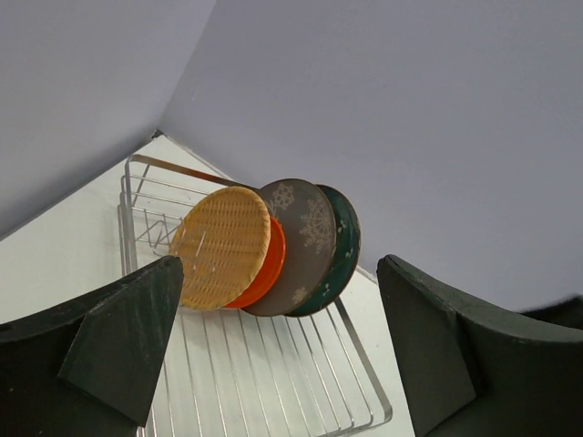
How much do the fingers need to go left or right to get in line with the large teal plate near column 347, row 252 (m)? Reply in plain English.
Estimate: 0.079 m to the right.
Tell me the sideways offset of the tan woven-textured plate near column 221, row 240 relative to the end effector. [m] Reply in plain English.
Something like 0.092 m to the left.
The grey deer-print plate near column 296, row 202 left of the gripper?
No
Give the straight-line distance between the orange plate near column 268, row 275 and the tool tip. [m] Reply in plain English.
roughly 0.342 m
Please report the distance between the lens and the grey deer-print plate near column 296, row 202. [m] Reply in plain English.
That's 0.541 m.
